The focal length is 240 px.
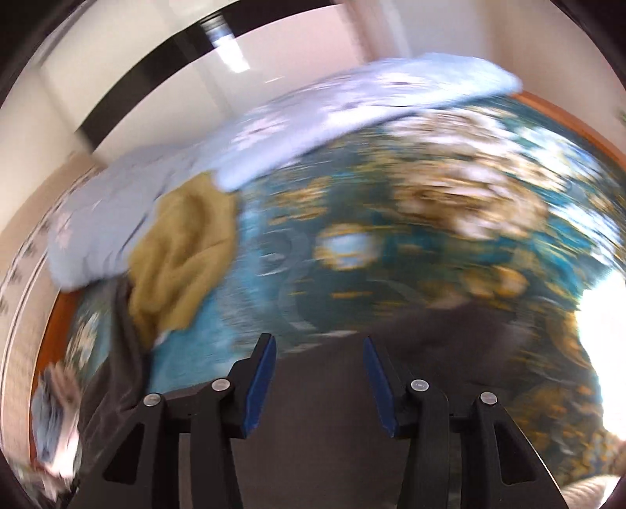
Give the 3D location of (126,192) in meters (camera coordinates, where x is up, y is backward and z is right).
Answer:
(0.306, -0.637, -0.703)

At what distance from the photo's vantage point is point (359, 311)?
0.774ft

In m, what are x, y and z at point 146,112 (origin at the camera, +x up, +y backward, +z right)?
(1.121, -1.048, -1.183)

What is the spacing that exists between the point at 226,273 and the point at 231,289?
0.125 feet

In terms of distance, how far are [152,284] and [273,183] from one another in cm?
31.0

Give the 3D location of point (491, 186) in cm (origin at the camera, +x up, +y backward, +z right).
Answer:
(12.4, -25.4, 24.5)

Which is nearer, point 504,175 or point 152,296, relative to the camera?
point 504,175

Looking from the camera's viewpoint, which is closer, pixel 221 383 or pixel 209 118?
pixel 221 383

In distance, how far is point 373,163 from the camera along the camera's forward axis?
378 mm

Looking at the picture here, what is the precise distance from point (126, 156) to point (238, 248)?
114.5cm

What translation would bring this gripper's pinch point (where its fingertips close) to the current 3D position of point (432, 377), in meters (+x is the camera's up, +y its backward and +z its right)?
(-0.037, -0.018, 0.082)

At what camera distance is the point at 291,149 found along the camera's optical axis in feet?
1.579

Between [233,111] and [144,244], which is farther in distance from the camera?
[233,111]

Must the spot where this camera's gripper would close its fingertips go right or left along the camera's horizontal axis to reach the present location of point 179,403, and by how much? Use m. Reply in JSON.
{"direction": "left", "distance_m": 0.052}

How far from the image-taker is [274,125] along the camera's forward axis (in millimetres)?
544

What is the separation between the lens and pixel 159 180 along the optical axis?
67.7 cm

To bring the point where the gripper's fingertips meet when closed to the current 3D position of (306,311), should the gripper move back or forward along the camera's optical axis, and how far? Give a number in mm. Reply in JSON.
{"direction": "forward", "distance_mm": 133}

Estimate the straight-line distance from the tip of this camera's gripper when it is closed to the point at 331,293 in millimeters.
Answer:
135

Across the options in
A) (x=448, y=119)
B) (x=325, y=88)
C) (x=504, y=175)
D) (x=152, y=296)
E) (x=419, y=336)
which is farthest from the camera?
(x=325, y=88)

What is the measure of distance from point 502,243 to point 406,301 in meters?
0.135

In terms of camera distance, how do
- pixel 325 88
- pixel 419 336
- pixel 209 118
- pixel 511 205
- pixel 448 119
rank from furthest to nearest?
pixel 209 118 > pixel 325 88 > pixel 448 119 > pixel 511 205 > pixel 419 336

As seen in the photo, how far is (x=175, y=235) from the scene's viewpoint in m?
0.383

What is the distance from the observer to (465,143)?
12.81 inches

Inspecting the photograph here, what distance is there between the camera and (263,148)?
0.496m

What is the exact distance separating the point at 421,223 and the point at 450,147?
0.208 metres

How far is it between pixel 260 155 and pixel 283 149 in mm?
56

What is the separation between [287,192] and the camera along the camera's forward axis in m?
0.426
